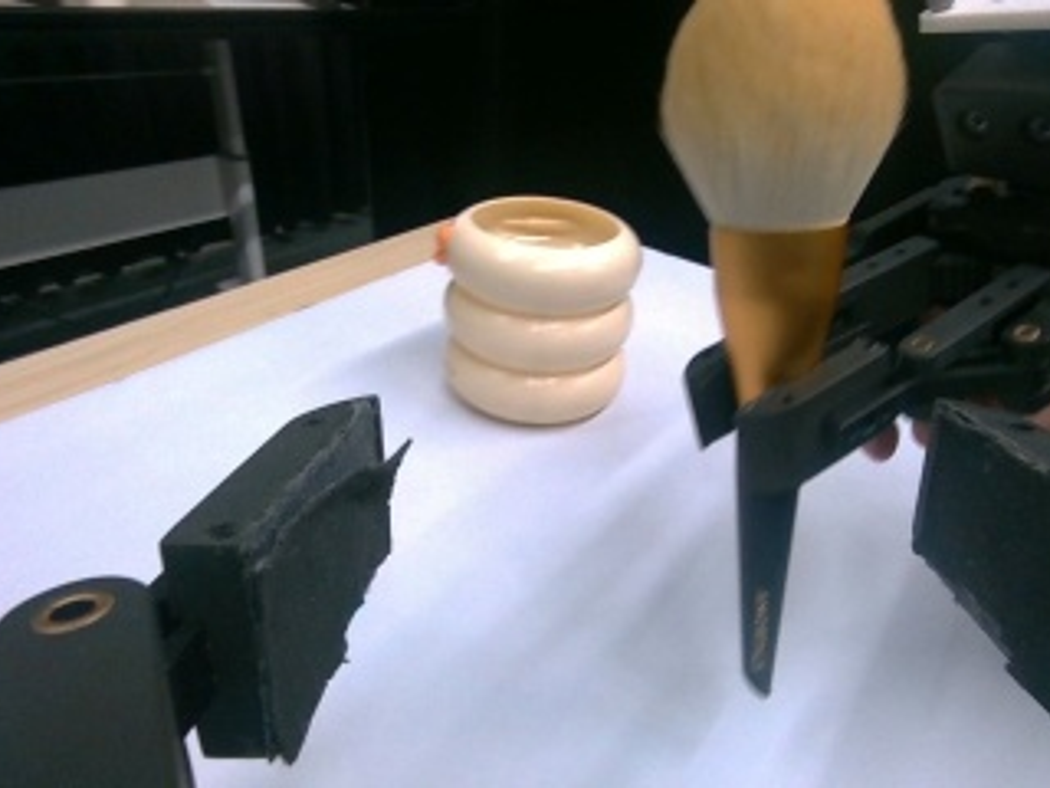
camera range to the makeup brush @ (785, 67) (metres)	0.140
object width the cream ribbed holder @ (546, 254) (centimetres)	9.7
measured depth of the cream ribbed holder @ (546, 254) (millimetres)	333
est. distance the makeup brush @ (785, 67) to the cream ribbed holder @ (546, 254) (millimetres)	202
